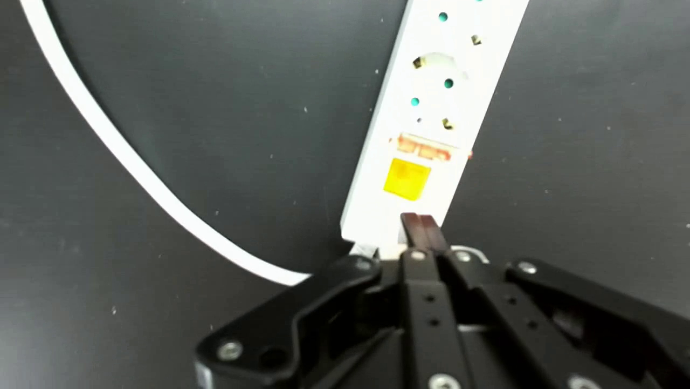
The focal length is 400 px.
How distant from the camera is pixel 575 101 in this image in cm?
22.3

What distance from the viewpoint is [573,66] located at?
0.218 metres

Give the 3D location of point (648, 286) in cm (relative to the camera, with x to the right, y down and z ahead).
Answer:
(19.4, 5.8, 25.5)

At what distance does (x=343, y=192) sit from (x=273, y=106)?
0.064 meters

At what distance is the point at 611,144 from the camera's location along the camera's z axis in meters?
0.230

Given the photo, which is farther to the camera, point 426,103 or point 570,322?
point 426,103

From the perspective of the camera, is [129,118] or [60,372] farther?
[60,372]

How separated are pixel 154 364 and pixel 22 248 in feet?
0.373

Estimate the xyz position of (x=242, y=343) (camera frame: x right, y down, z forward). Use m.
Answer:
(-0.023, 0.032, 0.088)

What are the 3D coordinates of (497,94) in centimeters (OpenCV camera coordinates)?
(8.5, -5.7, 22.3)

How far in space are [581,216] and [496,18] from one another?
5.19 inches

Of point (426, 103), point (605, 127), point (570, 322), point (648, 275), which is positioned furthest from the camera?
point (648, 275)

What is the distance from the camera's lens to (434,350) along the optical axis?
0.078 metres

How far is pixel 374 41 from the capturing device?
215 mm

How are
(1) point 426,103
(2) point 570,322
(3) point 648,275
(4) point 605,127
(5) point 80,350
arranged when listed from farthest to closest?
(5) point 80,350 → (3) point 648,275 → (4) point 605,127 → (1) point 426,103 → (2) point 570,322

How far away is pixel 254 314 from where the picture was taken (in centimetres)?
9.8

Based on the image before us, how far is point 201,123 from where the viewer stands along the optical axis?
0.752 ft

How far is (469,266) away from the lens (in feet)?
0.400

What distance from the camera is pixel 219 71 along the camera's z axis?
0.726ft

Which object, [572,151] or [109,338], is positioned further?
[109,338]

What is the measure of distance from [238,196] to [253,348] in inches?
6.50

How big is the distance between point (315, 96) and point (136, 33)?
10.2 centimetres

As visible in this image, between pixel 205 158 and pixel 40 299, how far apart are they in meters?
0.154
